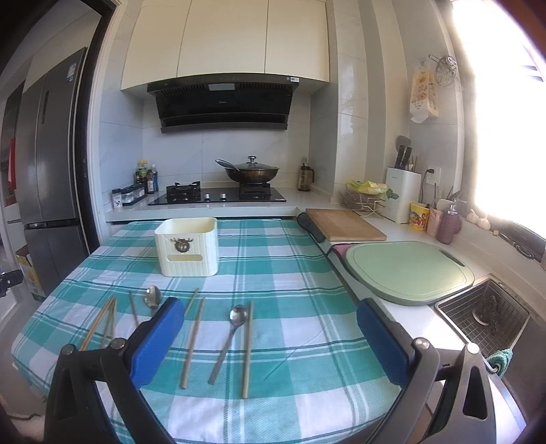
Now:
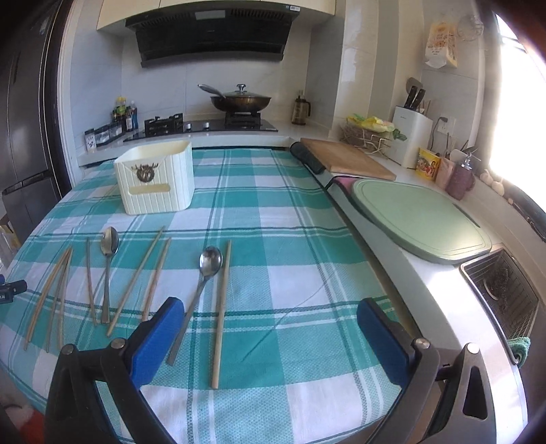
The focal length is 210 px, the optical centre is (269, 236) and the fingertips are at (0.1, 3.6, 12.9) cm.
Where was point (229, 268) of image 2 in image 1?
[252, 320]
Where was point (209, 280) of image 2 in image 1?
[238, 328]
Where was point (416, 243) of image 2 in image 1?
[395, 294]
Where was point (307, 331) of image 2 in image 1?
[310, 360]
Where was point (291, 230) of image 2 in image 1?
[298, 291]
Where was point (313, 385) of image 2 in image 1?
[314, 395]
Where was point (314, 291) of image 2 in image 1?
[315, 334]
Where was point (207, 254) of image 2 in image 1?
[237, 310]
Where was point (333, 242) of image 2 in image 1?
[331, 299]
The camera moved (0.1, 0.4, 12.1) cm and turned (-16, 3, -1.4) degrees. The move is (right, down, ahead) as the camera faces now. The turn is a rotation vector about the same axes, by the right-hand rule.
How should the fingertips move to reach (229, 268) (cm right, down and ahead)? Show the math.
Match in image 1: (252, 320)
Lens distortion: small
With the camera's turn undone = (252, 320) rotated by (16, -3, 1.4) degrees = (241, 257)
Parallax in x = 241 − 229 = 12 px
Pixels from centre = 241 − 269 = -28 px
Depth = (focal length × move right − pixels from centre × move ahead) ÷ parallax = (210 × 0.1 − (-28) × 12.1) ÷ 12 = (21 − (-338.8)) ÷ 12 = 359.8 ÷ 12 = 30.0 cm
Right of the camera = (x − centre x) × depth ÷ focal length = (229 − 269) × 30.0 ÷ 210 = -5.7 cm
Down from the camera = (y − centre y) × depth ÷ focal length = (268 − 236) × 30.0 ÷ 210 = 4.6 cm
From the fingertips = (right, down, depth) − fingertips = (-5.7, 4.6, 30.0) − (0.1, 3.6, 12.9) = (-5.8, 1.0, 17.1) cm
Is that point where the fingertips would close? no
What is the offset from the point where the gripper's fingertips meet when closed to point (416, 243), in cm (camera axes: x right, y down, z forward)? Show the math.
Match in image 1: (395, 294)
Lens distortion: too large to triangulate
Depth ≈ 26.2 cm
Right of the camera ≈ 22.3 cm
Down from the camera ≈ 1.0 cm
From the fingertips = (right, down, depth) − fingertips = (22.3, 1.0, 26.2) − (0.1, 3.6, 12.9) = (22.2, -2.6, 13.3) cm
Is that point where the fingertips would close? no
